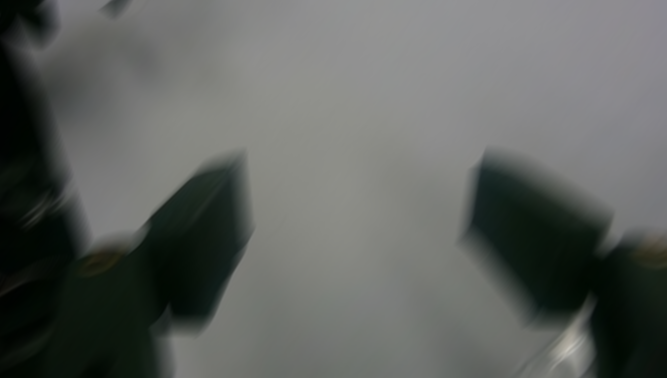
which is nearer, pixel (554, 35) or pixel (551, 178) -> Weighing pixel (554, 35) against pixel (551, 178) for camera distance, the nearer is pixel (551, 178).
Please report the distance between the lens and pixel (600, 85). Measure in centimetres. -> Along the camera's viewing axis, pixel (600, 85) is 18.1 cm out.
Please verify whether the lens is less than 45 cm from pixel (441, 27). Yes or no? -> Yes.
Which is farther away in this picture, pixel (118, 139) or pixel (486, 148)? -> Of pixel (118, 139) and pixel (486, 148), the camera is farther from pixel (118, 139).
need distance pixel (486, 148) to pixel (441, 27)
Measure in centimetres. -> Pixel (441, 27) lies at a distance from pixel (486, 148) of about 9.8 cm.
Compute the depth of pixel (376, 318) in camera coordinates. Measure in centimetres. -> The distance between the camera and pixel (376, 318) comes out to 16.3 cm.
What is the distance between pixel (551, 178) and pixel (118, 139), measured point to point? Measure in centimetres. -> Pixel (551, 178) and pixel (118, 139) sit about 29.8 cm from each other.
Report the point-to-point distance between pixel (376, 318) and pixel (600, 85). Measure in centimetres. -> The direct distance between pixel (376, 318) and pixel (600, 85) works out to 17.0 cm.
